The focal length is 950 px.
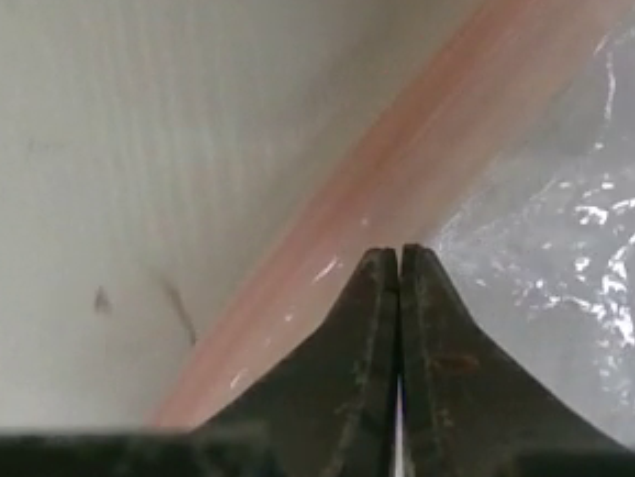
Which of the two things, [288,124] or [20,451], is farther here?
[288,124]

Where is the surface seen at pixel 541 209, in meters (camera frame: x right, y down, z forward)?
(0.041, -0.006, 0.171)

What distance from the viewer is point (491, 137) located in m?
0.165

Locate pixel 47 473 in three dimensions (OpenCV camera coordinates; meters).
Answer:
(-0.009, 0.008, 0.034)

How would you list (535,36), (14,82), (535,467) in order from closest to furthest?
(535,467), (535,36), (14,82)

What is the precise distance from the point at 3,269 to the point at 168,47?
6.5 cm

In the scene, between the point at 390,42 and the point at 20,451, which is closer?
the point at 20,451

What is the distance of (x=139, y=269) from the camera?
195mm

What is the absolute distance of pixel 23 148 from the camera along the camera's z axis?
0.185 m

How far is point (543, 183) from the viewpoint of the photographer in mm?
168

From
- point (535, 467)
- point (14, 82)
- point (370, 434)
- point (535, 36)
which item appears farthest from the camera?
point (14, 82)

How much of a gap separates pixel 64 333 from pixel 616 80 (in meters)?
0.125

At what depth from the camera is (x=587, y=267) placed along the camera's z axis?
175mm

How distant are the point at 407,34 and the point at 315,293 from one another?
57 millimetres

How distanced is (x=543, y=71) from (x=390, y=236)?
44mm

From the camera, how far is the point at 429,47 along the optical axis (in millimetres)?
159

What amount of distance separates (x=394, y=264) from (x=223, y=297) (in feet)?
0.221

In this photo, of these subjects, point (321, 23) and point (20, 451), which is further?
point (321, 23)

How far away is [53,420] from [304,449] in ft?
0.523

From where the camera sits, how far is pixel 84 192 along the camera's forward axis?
0.188 m

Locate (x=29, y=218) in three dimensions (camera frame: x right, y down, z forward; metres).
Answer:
(-0.057, -0.005, 0.194)

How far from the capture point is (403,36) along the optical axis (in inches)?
6.24

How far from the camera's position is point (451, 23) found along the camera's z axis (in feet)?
0.511
